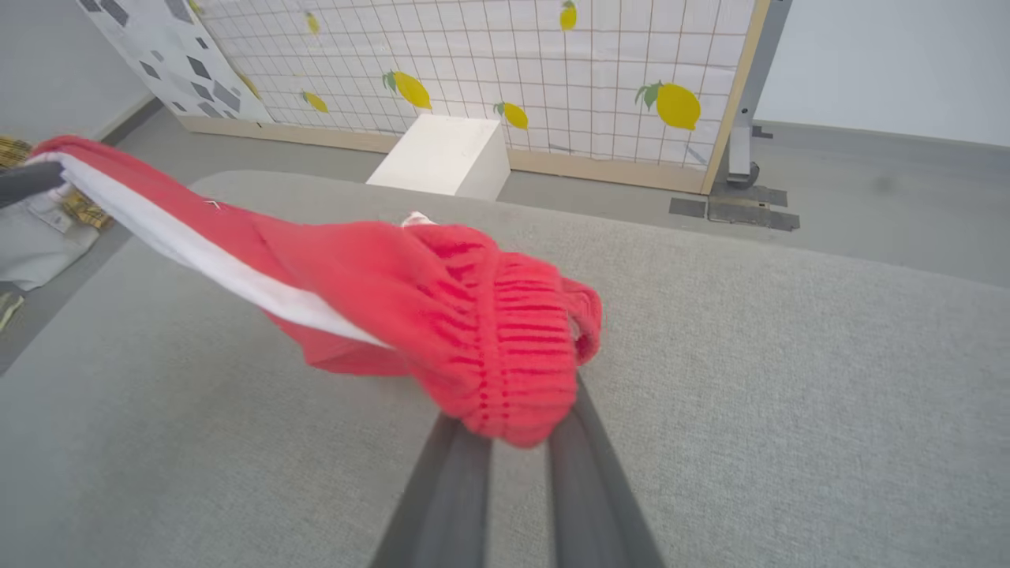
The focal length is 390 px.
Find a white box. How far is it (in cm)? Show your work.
Position in the image: (447, 160)
Opposite edges: (395, 147), (508, 162)
Span in the image = √((508 - 395)² + (162 - 147)²) = 114 px
Real span ≈ 26.2 cm
Depth = focal length × real span / span in the image = 390 × 26.2 / 114 = 89.6 cm
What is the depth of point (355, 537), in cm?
25.2
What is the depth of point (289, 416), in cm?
30.6
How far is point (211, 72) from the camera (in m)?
1.12
